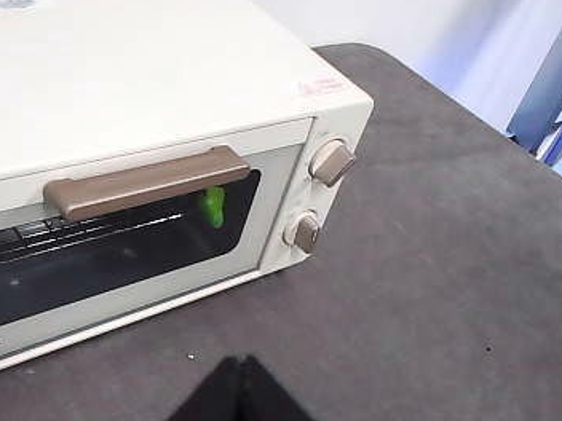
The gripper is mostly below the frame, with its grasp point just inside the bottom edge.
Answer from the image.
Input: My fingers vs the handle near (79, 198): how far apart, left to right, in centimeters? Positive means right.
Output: -9.1
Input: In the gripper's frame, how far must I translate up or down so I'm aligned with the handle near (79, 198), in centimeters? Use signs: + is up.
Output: -5.3
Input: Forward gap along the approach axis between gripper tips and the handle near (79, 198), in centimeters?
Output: 28.6
